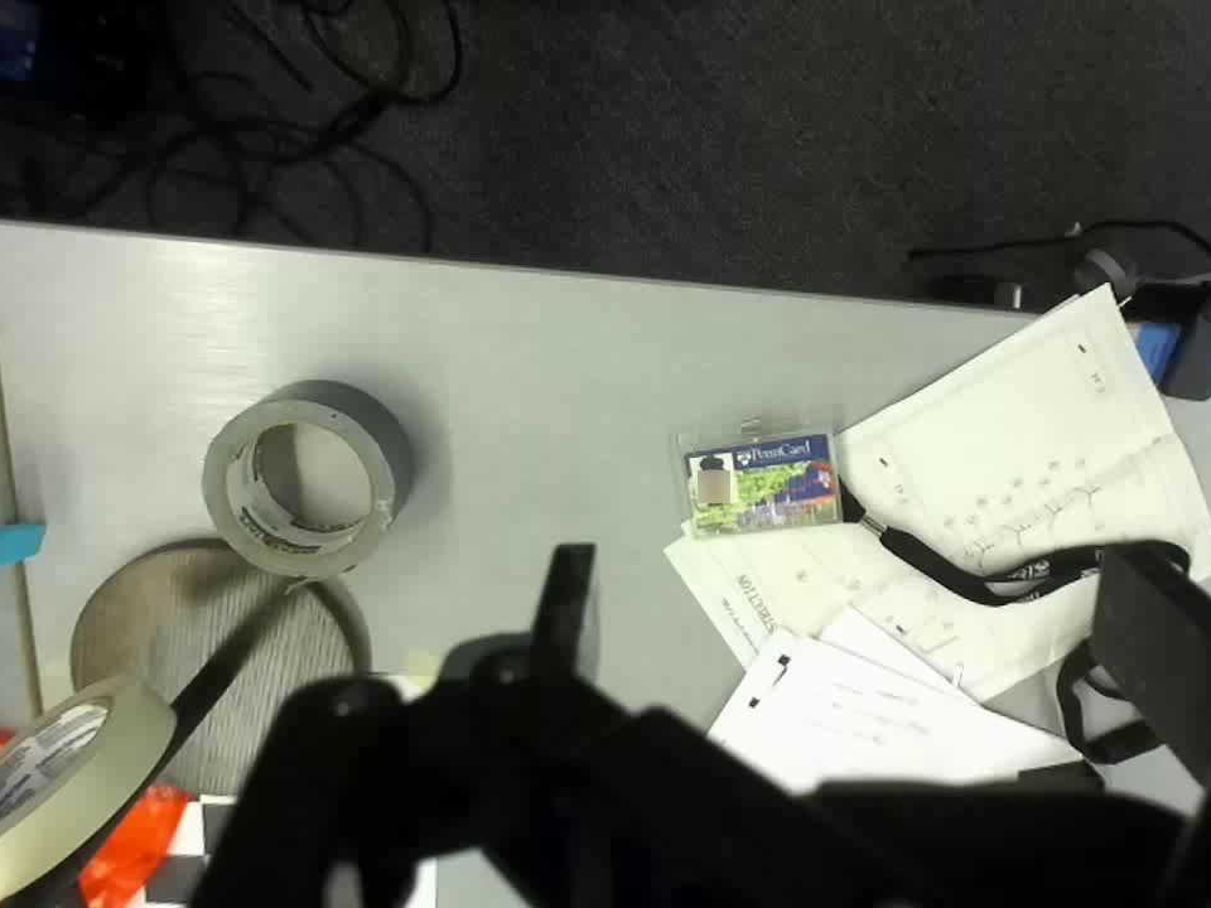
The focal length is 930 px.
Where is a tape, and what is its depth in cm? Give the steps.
Location: (293, 546)
Endpoints: (237, 551), (381, 406)
Size in the image = √((381 - 237)² + (551 - 406)²) = 204 px
Physical size ≈ 11.1 cm
Depth = focal length × physical size / size in the image = 930 × 11.1 / 204 = 50.6 cm
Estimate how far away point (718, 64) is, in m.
1.218
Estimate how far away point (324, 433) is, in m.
0.545
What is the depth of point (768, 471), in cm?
54.8
